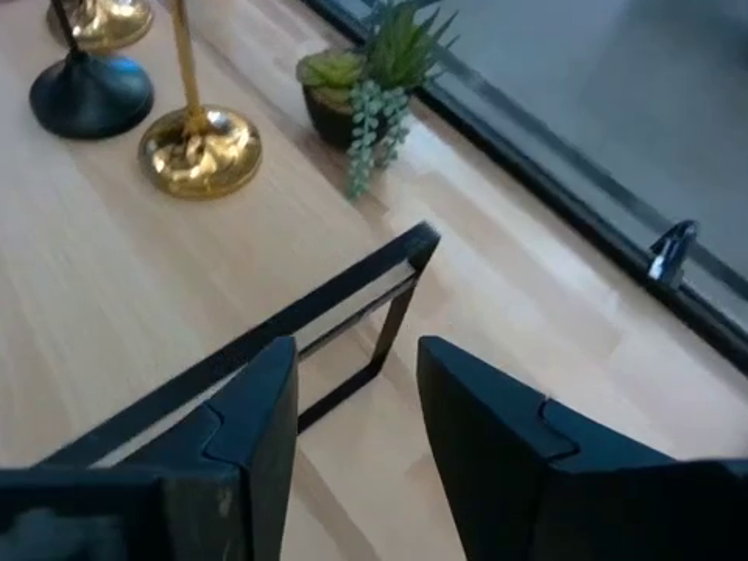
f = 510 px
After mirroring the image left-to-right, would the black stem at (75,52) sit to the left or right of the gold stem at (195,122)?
right
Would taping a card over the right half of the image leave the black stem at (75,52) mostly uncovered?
yes
